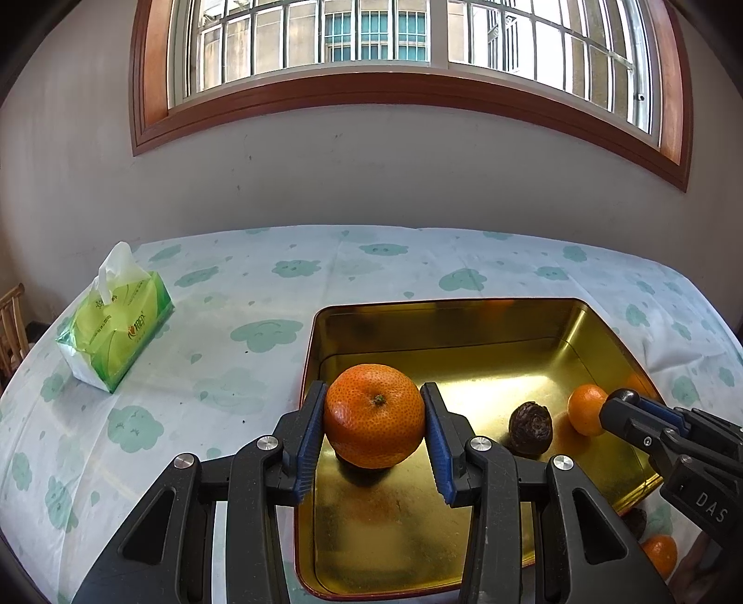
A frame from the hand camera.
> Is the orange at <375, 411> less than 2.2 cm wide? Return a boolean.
False
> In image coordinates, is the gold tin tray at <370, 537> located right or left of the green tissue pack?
Right.
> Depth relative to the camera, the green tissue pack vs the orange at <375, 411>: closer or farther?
Farther.
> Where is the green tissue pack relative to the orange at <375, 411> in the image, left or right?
Left.
